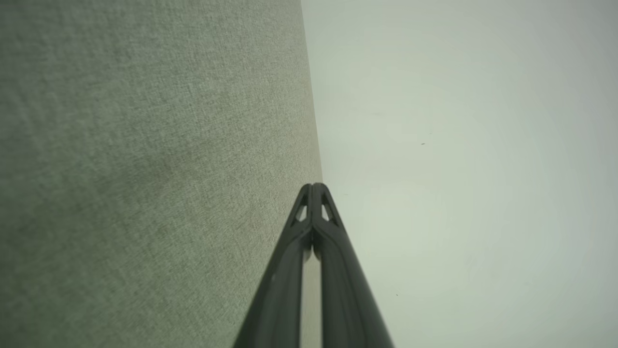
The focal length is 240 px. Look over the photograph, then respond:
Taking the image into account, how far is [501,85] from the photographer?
397 millimetres
